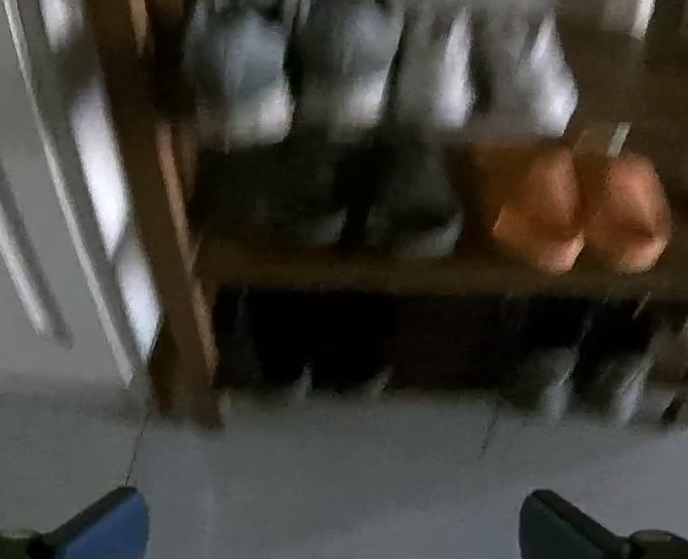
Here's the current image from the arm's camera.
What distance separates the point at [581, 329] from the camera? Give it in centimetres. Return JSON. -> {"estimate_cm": 75.1}
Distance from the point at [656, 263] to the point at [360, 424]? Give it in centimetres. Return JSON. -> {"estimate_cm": 44.7}
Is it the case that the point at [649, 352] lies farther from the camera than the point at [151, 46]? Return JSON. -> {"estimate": true}
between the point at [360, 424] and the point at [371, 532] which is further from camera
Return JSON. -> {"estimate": "point at [360, 424]"}
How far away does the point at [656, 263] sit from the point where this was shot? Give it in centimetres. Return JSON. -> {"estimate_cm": 70.3}
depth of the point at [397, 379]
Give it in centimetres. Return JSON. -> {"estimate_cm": 83.0}
